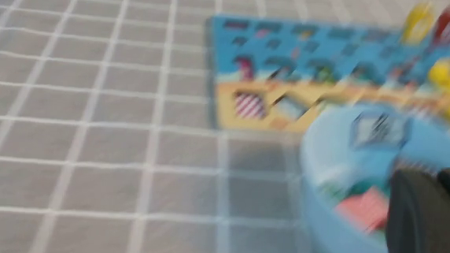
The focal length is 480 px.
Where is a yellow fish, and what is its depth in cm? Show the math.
Pixel: (418, 23)
Opposite edges: (406, 19), (431, 27)
Span in the image = sqrt((431 - 406)^2 + (27 - 19)^2) = 26 px
True span ≈ 2.7 cm
Distance = focal length * true span / span in the image = 480 * 2.7 / 26 = 49.8 cm
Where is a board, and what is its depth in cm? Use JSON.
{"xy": [236, 42], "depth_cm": 44.7}
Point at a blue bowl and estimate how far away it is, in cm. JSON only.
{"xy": [330, 247], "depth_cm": 26.0}
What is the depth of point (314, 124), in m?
0.29
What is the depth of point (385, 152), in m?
0.33
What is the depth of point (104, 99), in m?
0.36
